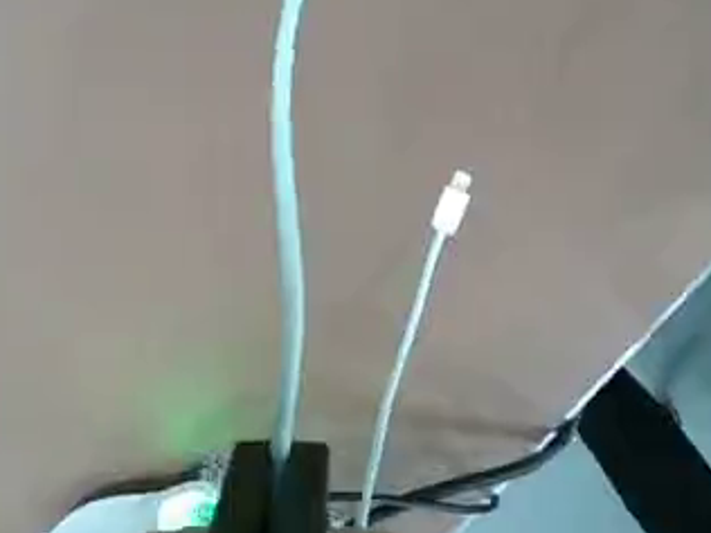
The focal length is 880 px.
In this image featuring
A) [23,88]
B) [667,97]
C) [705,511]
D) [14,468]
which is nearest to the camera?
[23,88]

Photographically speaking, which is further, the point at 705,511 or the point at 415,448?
the point at 705,511

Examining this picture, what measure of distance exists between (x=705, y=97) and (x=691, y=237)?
9.6 cm

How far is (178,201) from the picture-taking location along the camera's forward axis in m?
0.526

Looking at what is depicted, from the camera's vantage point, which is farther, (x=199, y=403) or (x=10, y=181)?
(x=199, y=403)

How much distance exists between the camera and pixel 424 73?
1.635 feet

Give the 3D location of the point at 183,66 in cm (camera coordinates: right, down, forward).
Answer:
(-9.7, -11.3, 48.4)

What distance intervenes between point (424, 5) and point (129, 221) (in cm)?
21.8

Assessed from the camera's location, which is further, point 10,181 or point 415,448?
point 415,448

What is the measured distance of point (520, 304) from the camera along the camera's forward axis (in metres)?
0.585

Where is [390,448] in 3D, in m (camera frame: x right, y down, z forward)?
(0.025, 0.130, 0.640)

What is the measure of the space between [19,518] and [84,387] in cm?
13.1

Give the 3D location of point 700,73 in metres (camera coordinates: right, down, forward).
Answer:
(0.203, -0.114, 0.512)

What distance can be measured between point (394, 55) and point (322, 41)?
0.137ft

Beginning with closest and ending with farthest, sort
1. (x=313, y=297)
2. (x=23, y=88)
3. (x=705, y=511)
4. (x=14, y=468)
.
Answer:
(x=23, y=88) → (x=313, y=297) → (x=14, y=468) → (x=705, y=511)

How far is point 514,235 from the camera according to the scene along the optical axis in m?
0.558

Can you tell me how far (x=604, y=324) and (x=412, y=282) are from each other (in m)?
0.138

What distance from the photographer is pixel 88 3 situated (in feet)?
1.513

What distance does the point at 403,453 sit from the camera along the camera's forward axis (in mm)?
643

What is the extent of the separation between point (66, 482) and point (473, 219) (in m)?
0.345

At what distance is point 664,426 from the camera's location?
4.402 ft

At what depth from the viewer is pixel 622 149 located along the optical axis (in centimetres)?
53.4

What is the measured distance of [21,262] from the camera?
536 millimetres
